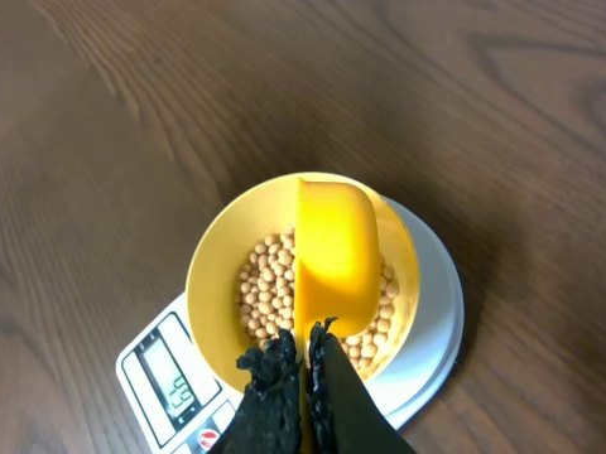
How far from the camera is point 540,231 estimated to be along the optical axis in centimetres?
26.2

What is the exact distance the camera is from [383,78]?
1.142 feet

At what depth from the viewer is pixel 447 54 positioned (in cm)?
34.1

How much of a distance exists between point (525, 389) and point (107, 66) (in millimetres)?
503

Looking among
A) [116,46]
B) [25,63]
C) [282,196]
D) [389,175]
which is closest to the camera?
[282,196]

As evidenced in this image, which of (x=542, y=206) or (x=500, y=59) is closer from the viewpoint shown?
(x=542, y=206)

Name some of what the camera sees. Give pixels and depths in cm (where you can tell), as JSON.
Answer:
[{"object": "beans", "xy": [264, 296], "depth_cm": 23.3}, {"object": "scoop", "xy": [336, 246]}]

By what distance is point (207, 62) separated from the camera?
41.9 cm

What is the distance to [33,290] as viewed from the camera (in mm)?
353

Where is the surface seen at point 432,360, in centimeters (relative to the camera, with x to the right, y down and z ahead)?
(6.7, 6.9, 21.3)

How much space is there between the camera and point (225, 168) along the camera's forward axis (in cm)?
35.3

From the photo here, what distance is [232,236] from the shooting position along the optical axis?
239 mm

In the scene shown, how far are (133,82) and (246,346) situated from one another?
1.126 ft

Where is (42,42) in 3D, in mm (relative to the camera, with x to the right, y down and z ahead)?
(-346, -245, 527)

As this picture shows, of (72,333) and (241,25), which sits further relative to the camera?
(241,25)

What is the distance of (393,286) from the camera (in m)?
0.22

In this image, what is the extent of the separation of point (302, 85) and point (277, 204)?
0.17m

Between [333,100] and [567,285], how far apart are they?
222 millimetres
